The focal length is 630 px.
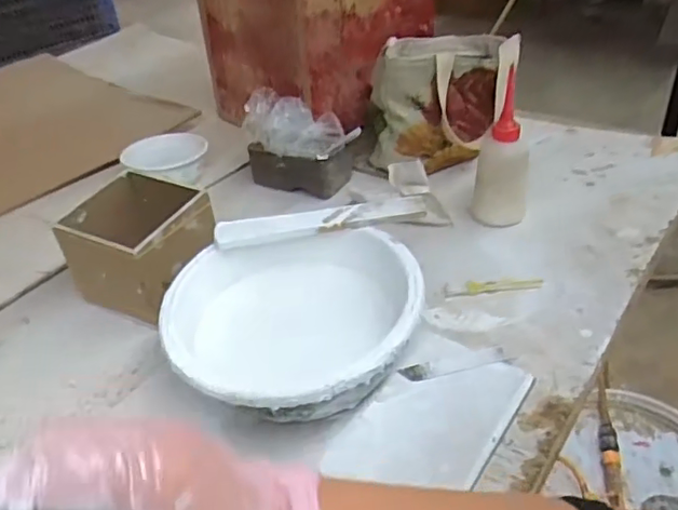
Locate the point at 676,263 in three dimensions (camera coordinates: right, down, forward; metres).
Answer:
(0.827, 0.020, 1.533)

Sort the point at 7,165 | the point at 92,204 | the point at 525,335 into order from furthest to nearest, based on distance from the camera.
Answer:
1. the point at 7,165
2. the point at 92,204
3. the point at 525,335

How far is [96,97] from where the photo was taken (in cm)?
109.3

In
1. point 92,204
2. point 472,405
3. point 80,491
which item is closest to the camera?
point 80,491

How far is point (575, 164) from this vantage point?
837mm

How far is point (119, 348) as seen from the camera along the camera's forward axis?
62.7 centimetres

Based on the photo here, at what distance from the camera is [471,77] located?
782 millimetres

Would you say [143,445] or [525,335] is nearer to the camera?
[143,445]

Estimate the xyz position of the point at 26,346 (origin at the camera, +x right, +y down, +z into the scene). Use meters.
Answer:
(-0.321, 0.094, 0.642)

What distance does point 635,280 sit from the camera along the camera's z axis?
613 mm

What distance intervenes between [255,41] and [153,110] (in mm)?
258

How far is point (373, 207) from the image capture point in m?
0.609

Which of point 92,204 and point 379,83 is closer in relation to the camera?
point 92,204

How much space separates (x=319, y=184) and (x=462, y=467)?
1.382ft

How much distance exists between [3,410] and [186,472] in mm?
441

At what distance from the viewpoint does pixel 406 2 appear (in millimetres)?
873

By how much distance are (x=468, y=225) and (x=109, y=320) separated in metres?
0.418

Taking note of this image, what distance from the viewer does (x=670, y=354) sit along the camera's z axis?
1.305 m

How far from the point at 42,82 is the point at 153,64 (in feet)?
0.677

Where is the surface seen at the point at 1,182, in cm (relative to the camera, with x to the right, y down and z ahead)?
(-49.2, -10.6, 91.1)

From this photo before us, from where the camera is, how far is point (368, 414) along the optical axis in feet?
1.717

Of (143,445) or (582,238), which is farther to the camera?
(582,238)

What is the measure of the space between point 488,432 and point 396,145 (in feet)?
1.389
